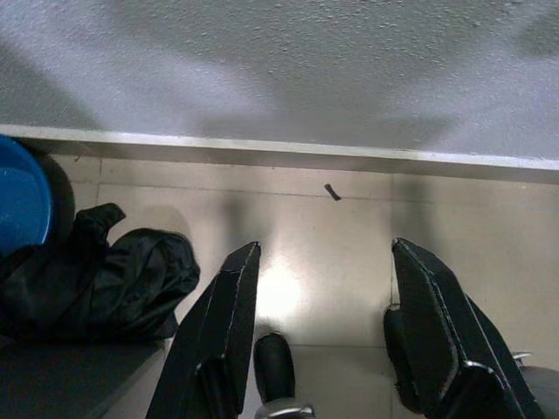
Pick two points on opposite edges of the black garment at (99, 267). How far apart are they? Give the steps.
True span ≈ 23.3 cm
Edges: (99, 206), (99, 340)
Span in pixels = 340 - 206 = 134 px
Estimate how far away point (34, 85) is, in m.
0.43
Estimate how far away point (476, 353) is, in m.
0.07
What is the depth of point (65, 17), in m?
0.30
